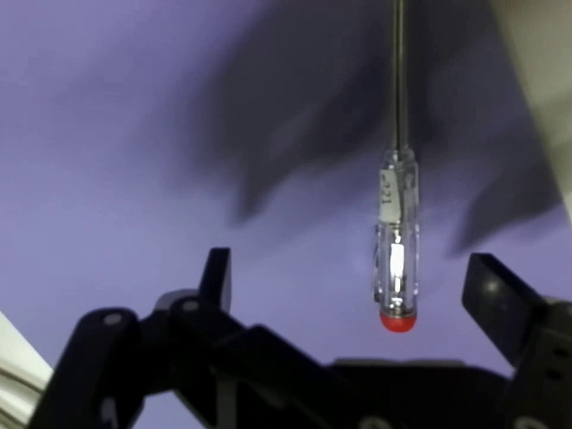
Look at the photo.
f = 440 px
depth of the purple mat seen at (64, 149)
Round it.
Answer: 18 centimetres
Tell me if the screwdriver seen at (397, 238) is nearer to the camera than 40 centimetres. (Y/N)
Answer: Y
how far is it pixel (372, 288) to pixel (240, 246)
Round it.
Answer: 6 centimetres
